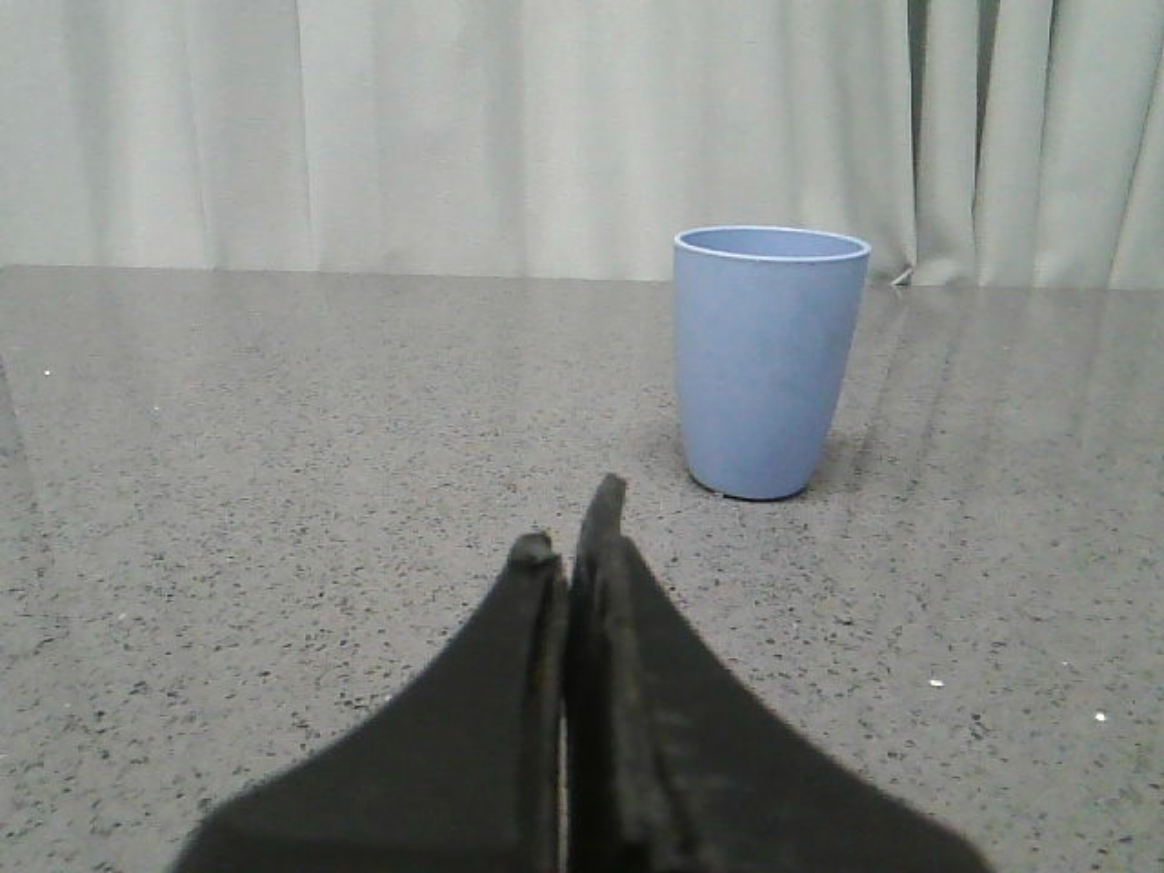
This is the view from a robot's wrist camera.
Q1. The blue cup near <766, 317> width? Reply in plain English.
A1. The width of the blue cup near <766, 317> is 6.9 cm.

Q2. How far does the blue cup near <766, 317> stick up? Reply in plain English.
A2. As it sits, the blue cup near <766, 317> is 10.5 cm tall.

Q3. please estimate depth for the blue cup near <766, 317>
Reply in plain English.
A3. Along the camera's viewing axis, the blue cup near <766, 317> is 34.0 cm out.

